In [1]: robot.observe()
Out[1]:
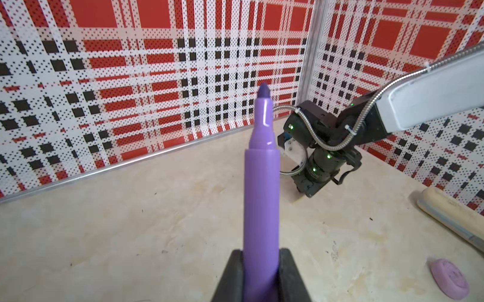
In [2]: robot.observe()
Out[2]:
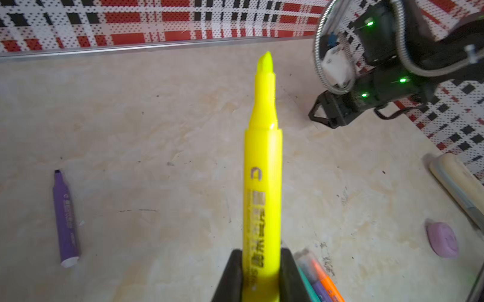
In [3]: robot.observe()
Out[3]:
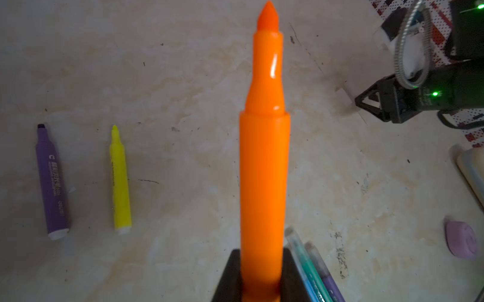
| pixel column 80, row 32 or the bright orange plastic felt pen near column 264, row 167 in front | bright orange plastic felt pen near column 264, row 167 |
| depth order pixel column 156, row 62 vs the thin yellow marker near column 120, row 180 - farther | pixel column 156, row 62 |
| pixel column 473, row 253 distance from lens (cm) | 31.0 |
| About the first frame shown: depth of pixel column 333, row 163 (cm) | 33.4 |
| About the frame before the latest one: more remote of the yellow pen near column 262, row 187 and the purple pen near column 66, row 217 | purple pen |
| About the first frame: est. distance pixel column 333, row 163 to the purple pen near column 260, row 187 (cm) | 30.3 |
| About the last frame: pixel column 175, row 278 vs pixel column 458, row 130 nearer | pixel column 175, row 278 |
